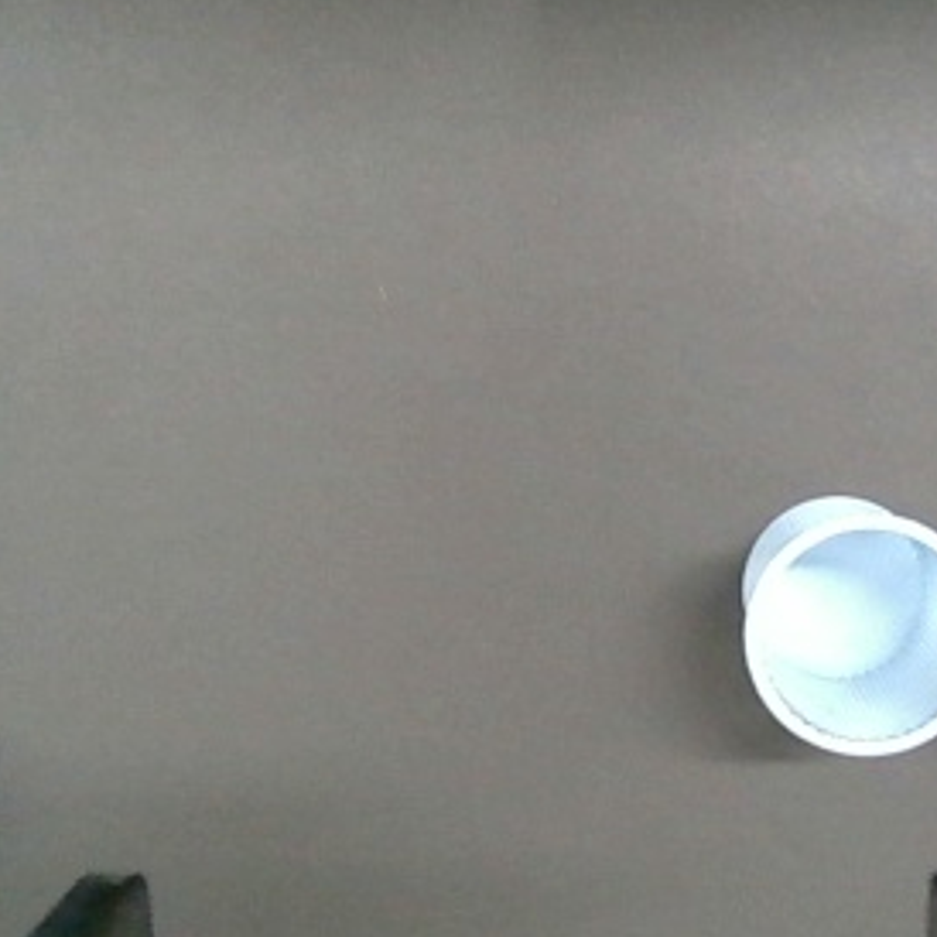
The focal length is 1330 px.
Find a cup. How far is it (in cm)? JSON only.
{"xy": [870, 624], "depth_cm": 57.3}
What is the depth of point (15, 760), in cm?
59.5
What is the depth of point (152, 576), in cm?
58.9
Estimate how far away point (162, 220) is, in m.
0.58
